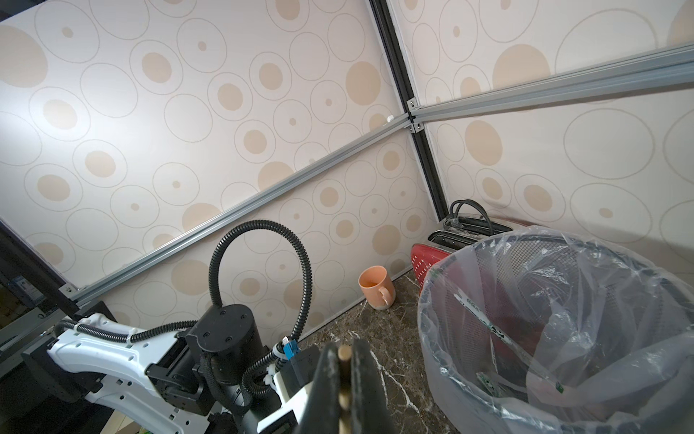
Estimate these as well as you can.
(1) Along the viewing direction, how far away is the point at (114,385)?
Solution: 37.7 centimetres or so.
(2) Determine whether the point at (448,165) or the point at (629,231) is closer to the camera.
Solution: The point at (629,231), I think.
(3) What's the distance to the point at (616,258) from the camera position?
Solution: Depth: 26.3 centimetres.
